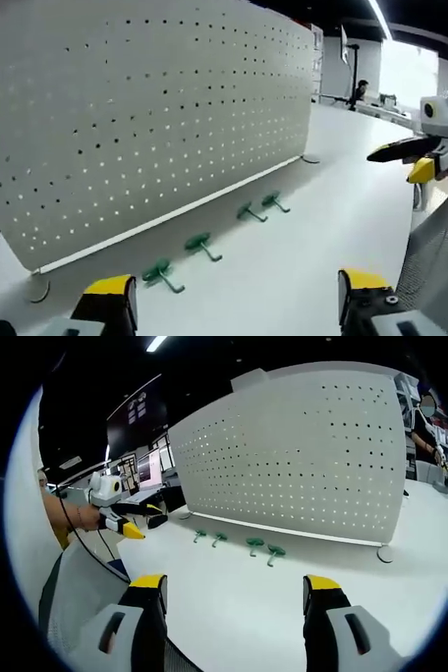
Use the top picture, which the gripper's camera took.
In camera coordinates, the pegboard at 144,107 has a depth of 257 mm.
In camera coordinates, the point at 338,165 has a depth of 534 mm.
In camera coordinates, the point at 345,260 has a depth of 240 mm.
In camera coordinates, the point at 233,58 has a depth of 319 mm.
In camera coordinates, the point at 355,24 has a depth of 3249 mm.
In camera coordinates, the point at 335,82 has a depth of 4250 mm.
